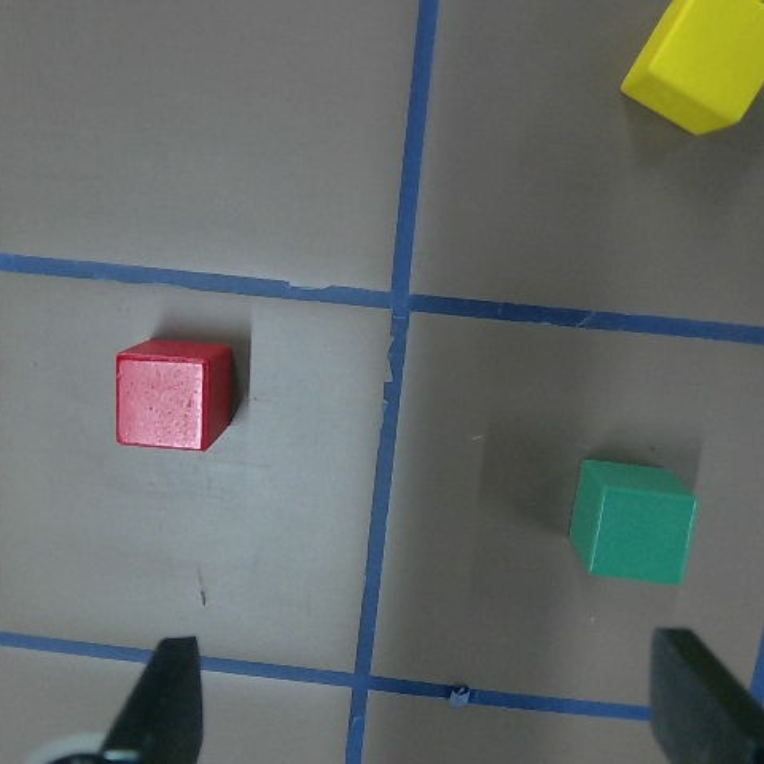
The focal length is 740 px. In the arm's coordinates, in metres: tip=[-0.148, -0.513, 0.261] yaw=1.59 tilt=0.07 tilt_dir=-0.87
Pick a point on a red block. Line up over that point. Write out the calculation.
Red block: at (175, 382)
Going straight down, the gripper lands at: (411, 412)
Offset right in the image ~ -0.117 m
Offset up in the image ~ 0.028 m
Image right, in the arm's axes = (cos(yaw), sin(yaw)) = (cos(1.59), sin(1.59)) = (-0.019, 1.000)
Image up, in the arm's axes = (-sin(yaw), cos(yaw)) = (-1.000, -0.019)
Move = offset right * image right + offset up * image up = -0.117 * (-0.019, 1.000) + 0.028 * (-1.000, -0.019) = (-0.026, -0.118) m
New position = tip + move = (-0.148, -0.513) + (-0.026, -0.118) = (-0.174, -0.631) m
Distance to move = sqrt((-0.026)**2 + (-0.118)**2) = 0.121 m
Already lined up (within 0.02 m)? 0.121 >= 0.02, so no
